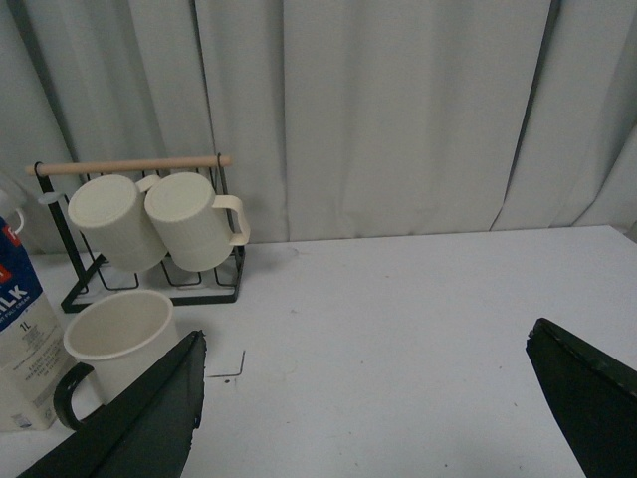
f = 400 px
Prompt: Work out whether the spot at (105,270) or the spot at (456,324) is the more distant one.
Response: The spot at (105,270) lies farther out.

Prompt: Which one is deeper in the image, the spot at (215,246) or the spot at (388,156)?
Response: The spot at (388,156) is the farther one.

Prompt: Measure the straight-line distance from the spot at (215,246) to the spot at (105,270).
Response: Close to 218 millimetres.

Prompt: Work out which of the spot at (403,303) and the spot at (268,433) is closer to the camera.
Response: Pretty sure it's the spot at (268,433).

